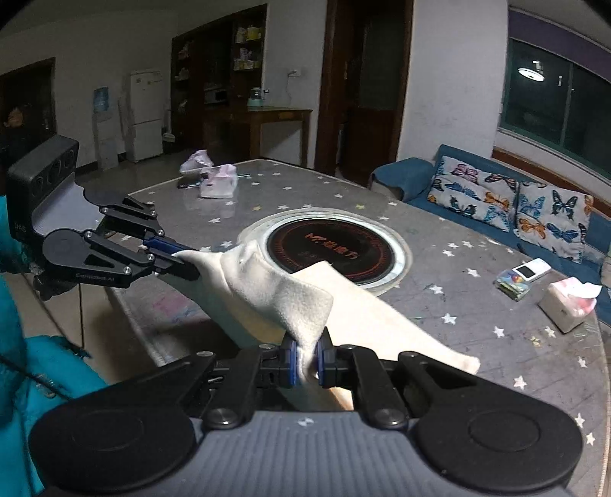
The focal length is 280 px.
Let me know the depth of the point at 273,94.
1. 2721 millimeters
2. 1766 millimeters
1.
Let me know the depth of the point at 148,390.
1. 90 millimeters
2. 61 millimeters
2.
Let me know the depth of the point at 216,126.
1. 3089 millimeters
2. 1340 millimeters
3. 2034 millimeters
1.
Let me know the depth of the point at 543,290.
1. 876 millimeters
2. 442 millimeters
2.
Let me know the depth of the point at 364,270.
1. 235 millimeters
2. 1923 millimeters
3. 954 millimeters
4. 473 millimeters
4.
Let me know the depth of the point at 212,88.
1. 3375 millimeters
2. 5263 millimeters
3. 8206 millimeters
1.
